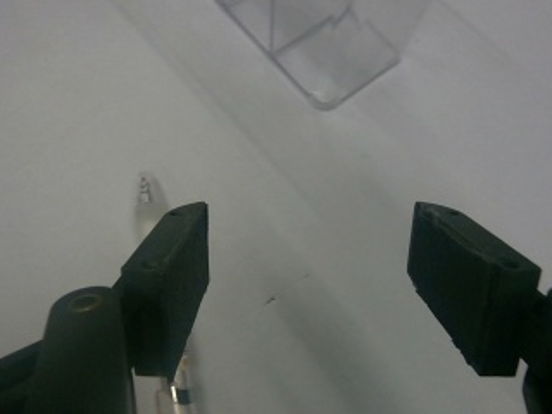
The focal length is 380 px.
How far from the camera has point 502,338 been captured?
7.0cm

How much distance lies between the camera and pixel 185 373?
0.150 m

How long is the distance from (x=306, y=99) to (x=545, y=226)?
0.416 ft

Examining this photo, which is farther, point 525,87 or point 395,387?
point 525,87

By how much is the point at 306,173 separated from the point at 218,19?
10.0 cm

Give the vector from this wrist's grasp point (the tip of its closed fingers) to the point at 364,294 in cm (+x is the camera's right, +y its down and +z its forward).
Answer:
(2.9, 3.1, 4.8)

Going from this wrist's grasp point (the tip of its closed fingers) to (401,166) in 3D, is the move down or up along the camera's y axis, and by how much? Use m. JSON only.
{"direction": "up", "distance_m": 0.026}

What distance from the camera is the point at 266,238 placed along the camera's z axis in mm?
167

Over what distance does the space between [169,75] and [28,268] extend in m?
0.112

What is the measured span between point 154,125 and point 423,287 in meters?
0.144

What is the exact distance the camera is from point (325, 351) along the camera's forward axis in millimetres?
153

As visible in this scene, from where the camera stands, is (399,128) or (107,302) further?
(399,128)

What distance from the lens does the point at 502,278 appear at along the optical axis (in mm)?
68

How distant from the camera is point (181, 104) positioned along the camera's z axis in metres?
0.186

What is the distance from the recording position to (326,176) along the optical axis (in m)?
0.176

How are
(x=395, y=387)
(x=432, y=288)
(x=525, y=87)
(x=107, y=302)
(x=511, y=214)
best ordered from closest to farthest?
1. (x=107, y=302)
2. (x=432, y=288)
3. (x=395, y=387)
4. (x=511, y=214)
5. (x=525, y=87)

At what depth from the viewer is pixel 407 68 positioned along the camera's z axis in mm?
195

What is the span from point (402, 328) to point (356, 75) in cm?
12.5

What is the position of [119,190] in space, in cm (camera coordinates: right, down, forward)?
(-7.2, -0.8, 17.3)

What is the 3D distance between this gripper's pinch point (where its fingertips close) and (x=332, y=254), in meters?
0.057

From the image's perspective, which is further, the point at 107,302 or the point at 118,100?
the point at 118,100

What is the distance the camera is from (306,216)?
6.72 inches

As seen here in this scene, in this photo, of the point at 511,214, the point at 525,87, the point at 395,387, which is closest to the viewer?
the point at 395,387

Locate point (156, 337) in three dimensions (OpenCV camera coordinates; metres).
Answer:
(-0.022, 0.024, 0.069)

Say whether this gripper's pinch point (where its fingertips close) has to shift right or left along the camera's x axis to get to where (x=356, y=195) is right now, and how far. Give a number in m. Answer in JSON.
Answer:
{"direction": "right", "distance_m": 0.028}

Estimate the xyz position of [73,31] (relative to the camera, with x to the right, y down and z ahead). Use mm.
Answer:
(-109, -94, 199)

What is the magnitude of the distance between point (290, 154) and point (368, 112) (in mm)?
45
